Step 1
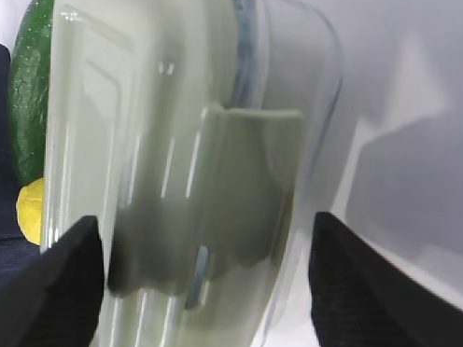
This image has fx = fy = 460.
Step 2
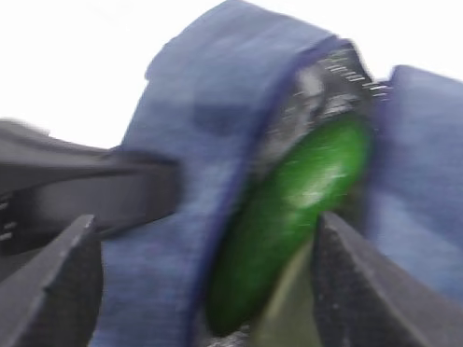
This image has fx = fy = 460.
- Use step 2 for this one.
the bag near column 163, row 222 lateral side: left
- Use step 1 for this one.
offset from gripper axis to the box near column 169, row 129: left: 1 centimeter, up: 4 centimeters
